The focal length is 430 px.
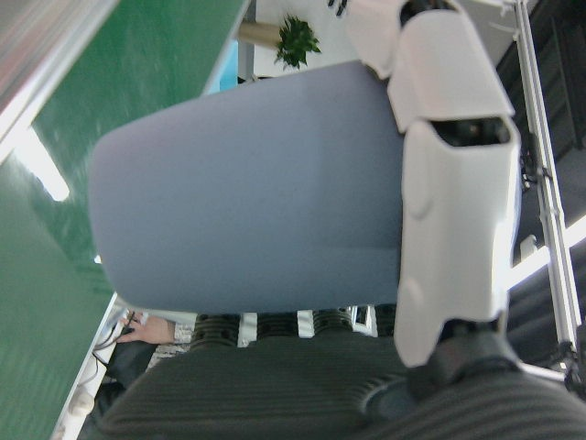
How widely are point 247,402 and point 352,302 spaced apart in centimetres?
4.6

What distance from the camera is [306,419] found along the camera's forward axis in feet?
0.276

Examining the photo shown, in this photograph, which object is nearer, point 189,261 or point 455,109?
point 455,109

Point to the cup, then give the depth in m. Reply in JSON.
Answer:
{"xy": [248, 192], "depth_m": 0.103}

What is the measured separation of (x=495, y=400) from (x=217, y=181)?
0.243 feet

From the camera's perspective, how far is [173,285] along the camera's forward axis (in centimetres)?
12.0

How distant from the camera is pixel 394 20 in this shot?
85 mm

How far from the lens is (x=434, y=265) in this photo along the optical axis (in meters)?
0.078

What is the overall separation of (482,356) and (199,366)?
0.066 meters

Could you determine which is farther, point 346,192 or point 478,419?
point 346,192

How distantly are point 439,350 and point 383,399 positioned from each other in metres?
0.016

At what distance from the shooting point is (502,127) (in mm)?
75

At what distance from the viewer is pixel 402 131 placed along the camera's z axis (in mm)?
85

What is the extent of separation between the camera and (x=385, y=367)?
101 mm

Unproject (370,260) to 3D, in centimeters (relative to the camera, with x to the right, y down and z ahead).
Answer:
(1.9, 0.9, 10.7)

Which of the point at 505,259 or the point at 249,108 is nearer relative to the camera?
the point at 505,259

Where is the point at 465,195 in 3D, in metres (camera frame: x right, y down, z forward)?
(0.030, -0.005, 0.074)

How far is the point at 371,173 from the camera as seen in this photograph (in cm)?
9.8
